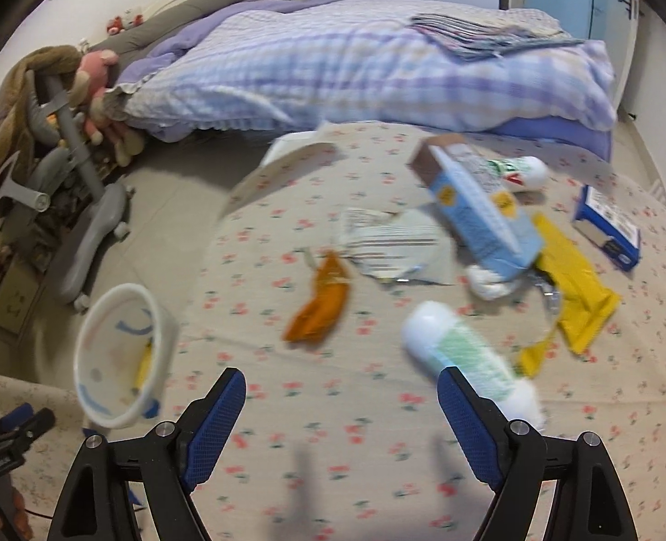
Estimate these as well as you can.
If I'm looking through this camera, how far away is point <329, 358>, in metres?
0.196 m from the camera.
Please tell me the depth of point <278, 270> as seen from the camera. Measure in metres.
Looks like 0.247 m.
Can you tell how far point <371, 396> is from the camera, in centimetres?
About 17.6 cm from the camera.
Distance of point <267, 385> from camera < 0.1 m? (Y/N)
N
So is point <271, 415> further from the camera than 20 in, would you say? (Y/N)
N
